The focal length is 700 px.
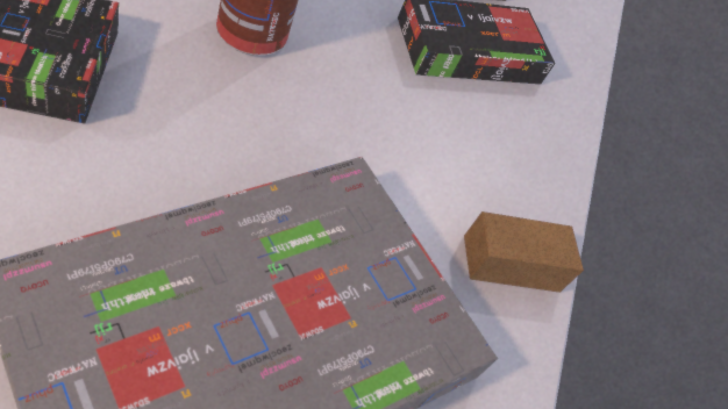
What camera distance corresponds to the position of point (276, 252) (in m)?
0.37

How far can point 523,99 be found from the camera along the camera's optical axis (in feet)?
1.83

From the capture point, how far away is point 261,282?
1.183 feet

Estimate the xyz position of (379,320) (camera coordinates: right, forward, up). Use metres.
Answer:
(0.008, 0.369, -0.060)

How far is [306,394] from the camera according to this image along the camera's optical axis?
0.33 m

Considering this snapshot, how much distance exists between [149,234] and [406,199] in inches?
6.88

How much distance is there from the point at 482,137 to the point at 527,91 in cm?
7.7

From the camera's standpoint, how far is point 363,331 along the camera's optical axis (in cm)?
36.2

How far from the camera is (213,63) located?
1.584ft

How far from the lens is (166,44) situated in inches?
18.90

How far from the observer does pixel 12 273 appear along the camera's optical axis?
32.3 cm

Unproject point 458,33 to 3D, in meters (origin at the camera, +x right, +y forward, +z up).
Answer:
(0.072, 0.544, 0.132)

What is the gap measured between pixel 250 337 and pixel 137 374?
0.06m

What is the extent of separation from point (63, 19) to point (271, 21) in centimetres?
13.4

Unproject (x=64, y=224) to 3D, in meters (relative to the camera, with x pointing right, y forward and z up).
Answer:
(-0.165, 0.377, -0.011)

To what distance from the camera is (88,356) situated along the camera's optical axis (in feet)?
1.02
